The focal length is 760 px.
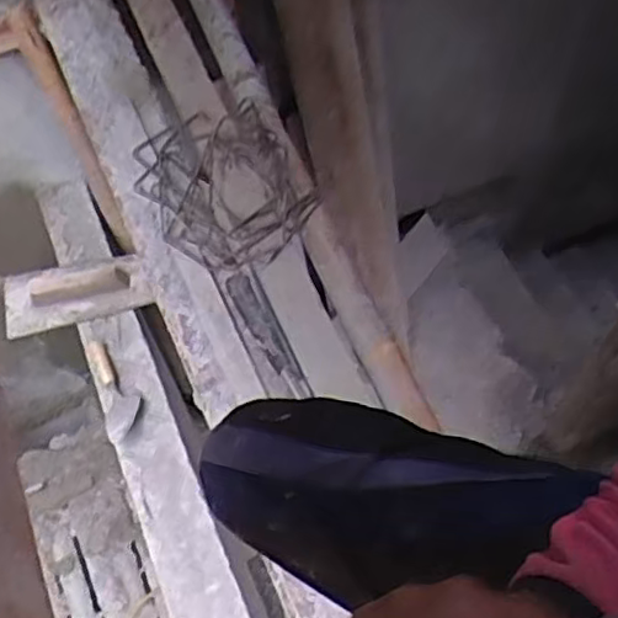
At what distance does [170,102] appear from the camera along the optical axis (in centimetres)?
125.6

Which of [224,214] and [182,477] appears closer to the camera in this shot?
[224,214]

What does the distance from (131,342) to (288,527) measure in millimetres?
1209

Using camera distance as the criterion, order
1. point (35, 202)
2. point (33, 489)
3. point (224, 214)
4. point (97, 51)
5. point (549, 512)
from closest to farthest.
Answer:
point (549, 512) → point (224, 214) → point (97, 51) → point (35, 202) → point (33, 489)

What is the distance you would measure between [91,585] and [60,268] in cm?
97.9

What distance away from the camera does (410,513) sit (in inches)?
20.09

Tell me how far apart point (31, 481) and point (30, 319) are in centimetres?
79.9

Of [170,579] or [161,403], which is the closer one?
[170,579]

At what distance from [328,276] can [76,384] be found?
64.52 inches

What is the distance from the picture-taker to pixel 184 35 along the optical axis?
1329 millimetres

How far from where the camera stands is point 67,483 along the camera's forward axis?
2226 millimetres

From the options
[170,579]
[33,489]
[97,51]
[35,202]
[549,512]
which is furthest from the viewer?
[33,489]

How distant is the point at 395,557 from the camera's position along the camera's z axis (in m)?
0.517

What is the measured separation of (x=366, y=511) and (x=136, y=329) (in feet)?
4.097

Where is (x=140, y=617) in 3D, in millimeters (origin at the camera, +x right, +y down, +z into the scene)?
(-460, 844, 2067)

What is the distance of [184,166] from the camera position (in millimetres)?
1205

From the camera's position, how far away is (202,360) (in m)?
1.059

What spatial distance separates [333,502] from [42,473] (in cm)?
197.8

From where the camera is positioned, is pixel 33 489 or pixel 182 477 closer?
pixel 182 477

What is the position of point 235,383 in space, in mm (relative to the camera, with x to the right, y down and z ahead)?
(-99, 101, 1025)

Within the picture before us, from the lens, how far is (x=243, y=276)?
1118 mm

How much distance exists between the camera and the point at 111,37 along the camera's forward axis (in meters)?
1.303

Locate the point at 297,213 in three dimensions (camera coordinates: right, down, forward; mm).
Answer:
(-18, -148, 1180)
